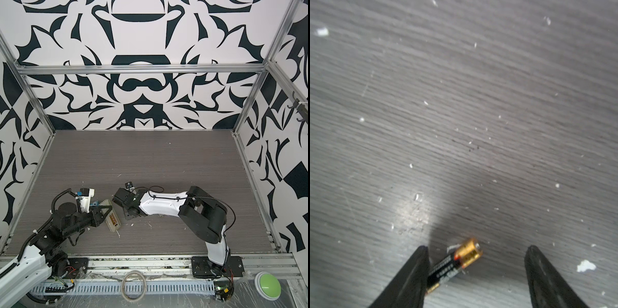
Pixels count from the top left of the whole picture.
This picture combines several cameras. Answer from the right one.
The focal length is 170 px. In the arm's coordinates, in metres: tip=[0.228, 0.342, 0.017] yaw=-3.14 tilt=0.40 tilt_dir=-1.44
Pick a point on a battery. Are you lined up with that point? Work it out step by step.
Battery: at (453, 264)
Spot straight below the gripper: (476, 253)
Gap right in the picture ≈ -0.012 m
Gap up in the picture ≈ -0.005 m
Picture right, in the arm's axes = (cos(yaw), sin(yaw)) = (cos(-3.14), sin(-3.14)) = (-1.000, -0.002)
Picture up, in the arm's axes = (-sin(yaw), cos(yaw)) = (0.002, -1.000)
Move = gap right · picture right + gap up · picture up = -0.012 · (-1.000, -0.002) + (-0.005) · (0.002, -1.000) = (0.012, 0.005) m
New position = tip + move = (0.228, 0.342) + (0.012, 0.005) = (0.240, 0.347) m
Distance to move = √(0.012² + 0.005²) = 0.013 m
Lined up (within 0.02 m)? 0.013 < 0.02, so yes
